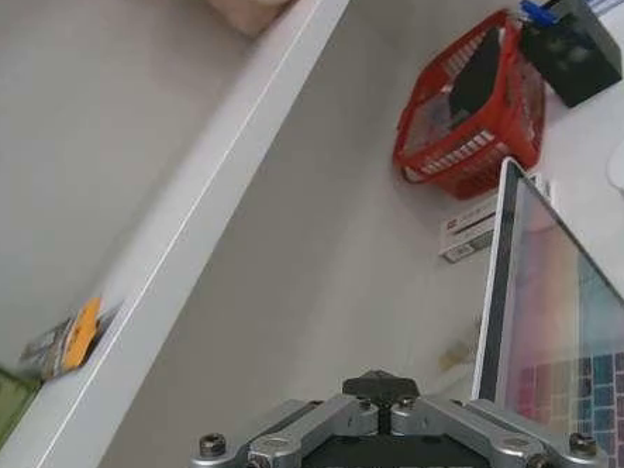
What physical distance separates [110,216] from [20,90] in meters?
0.125

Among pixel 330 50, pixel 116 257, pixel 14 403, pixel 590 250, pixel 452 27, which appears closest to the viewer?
pixel 14 403

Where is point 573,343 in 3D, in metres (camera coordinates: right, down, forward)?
(0.151, 0.063, 0.306)

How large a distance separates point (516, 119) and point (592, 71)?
11.1cm

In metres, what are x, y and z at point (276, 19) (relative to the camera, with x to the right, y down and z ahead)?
(-0.035, -0.221, 0.583)

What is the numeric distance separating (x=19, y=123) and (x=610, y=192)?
549 millimetres

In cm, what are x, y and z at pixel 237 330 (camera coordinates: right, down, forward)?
(-6.9, 9.0, 51.9)

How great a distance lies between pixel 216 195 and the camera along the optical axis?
26.7 cm

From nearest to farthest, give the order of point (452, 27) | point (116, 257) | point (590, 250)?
1. point (116, 257)
2. point (590, 250)
3. point (452, 27)

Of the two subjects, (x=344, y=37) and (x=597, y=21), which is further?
(x=344, y=37)

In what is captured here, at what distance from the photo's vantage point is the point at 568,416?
276 millimetres

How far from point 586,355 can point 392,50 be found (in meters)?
0.660

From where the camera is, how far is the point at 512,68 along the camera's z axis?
65.4 cm

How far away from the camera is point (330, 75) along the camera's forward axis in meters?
0.748

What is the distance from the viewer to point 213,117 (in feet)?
1.590

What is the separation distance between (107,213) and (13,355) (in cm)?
13.9

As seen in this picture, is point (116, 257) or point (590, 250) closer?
point (116, 257)

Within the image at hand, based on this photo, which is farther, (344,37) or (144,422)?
(344,37)

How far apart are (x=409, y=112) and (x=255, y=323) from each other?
1.402 feet

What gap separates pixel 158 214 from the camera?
1.155 ft

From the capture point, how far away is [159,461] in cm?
43.4

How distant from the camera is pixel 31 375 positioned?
0.299 m

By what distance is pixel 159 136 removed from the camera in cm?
55.0
